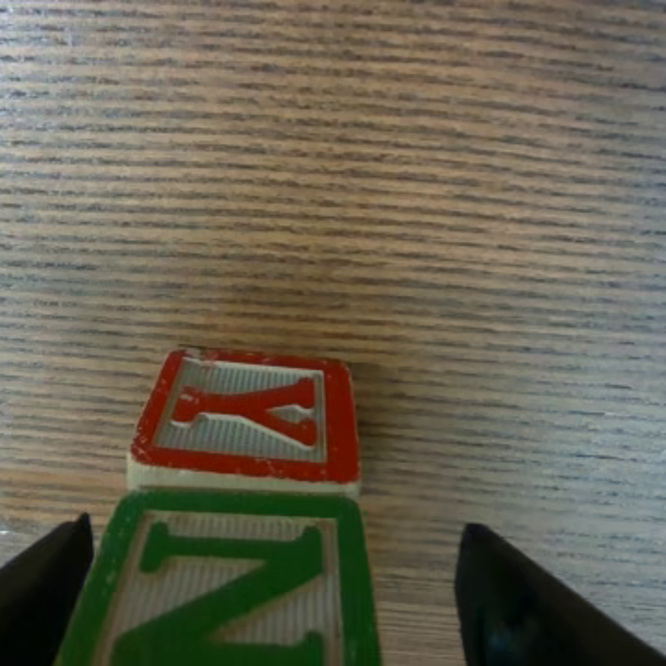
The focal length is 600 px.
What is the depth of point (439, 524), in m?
0.117
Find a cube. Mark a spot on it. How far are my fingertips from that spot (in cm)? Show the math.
Where the fingertips would meet: at (272, 551), depth ~ 9.5 cm
Cube: at (228, 583), depth ~ 6.2 cm
Ahead = object depth - fingertip depth = 6.2 - 9.5 = -3.3 cm
Right of the fingertips ~ -0.4 cm
Down from the fingertips ~ -0.9 cm
Total distance = sqrt(ahead**2 + right**2 + down**2) = sqrt((-3.3)**2 + (-0.4)**2 + (-0.9)**2) = 3.4 cm
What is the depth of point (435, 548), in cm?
12.0
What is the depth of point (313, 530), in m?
0.069
